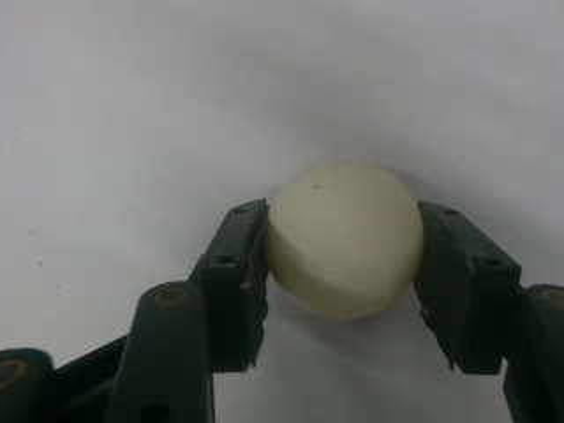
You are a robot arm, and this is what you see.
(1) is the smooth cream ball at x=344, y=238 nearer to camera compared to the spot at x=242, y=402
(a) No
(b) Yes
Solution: b
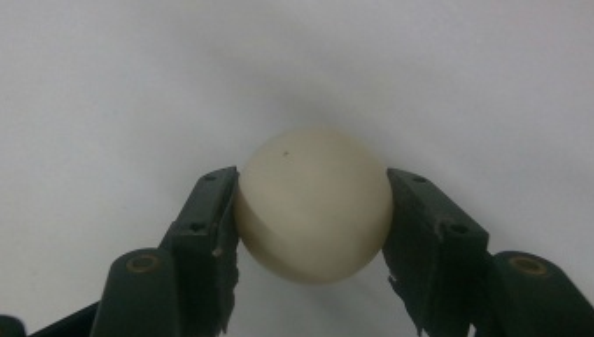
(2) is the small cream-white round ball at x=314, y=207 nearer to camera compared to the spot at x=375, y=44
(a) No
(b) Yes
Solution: b
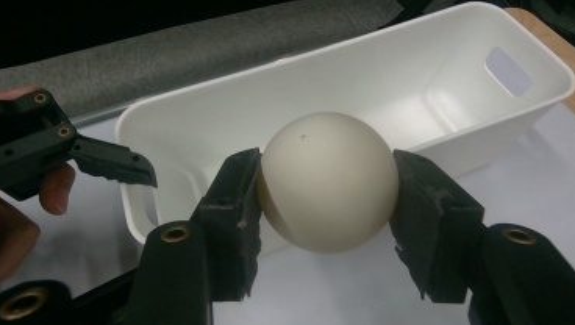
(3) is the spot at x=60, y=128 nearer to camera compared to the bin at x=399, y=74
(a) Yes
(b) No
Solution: a
